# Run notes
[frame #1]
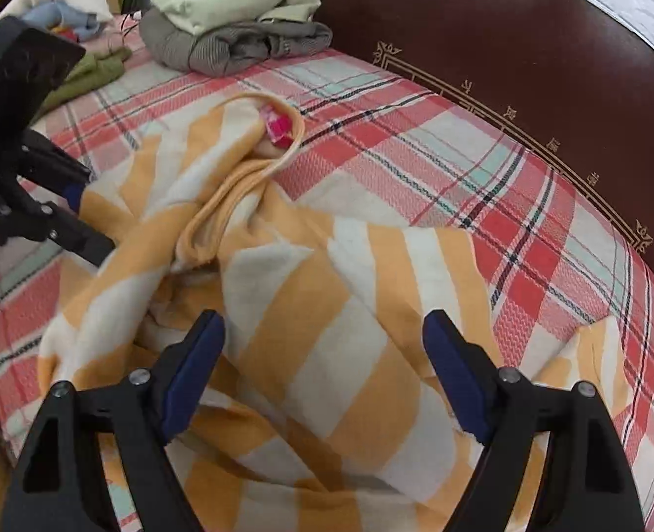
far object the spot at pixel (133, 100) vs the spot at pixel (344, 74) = The spot at pixel (344, 74).
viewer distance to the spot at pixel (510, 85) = 30 centimetres.
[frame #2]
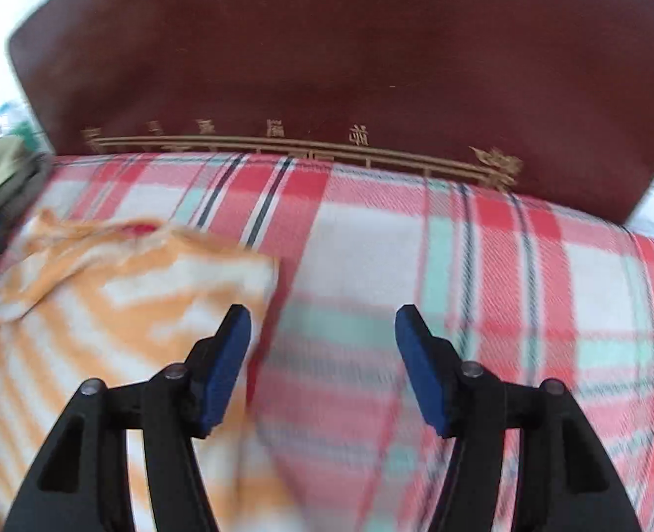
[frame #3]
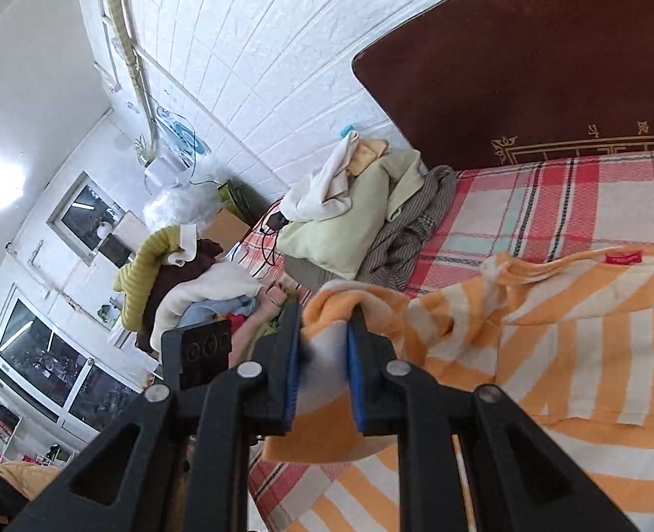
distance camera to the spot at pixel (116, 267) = 199 centimetres.
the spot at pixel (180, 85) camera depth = 81 centimetres.
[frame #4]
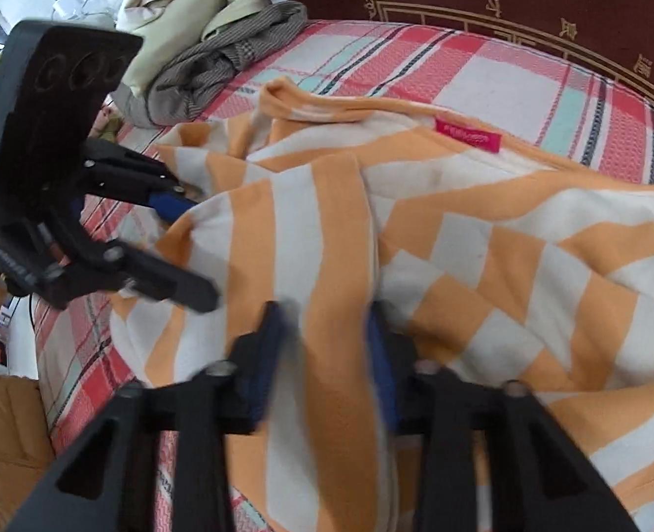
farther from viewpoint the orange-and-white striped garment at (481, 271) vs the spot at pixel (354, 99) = The spot at pixel (354, 99).
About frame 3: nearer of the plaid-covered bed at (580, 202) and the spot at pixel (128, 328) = The plaid-covered bed at (580, 202).
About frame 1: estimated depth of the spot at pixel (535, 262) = 23 centimetres.
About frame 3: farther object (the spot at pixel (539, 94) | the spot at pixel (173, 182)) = The spot at pixel (173, 182).
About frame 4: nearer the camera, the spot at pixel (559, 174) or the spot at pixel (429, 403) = The spot at pixel (429, 403).
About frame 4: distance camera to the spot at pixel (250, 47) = 26 centimetres.
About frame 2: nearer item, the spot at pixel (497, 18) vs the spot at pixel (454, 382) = The spot at pixel (454, 382).
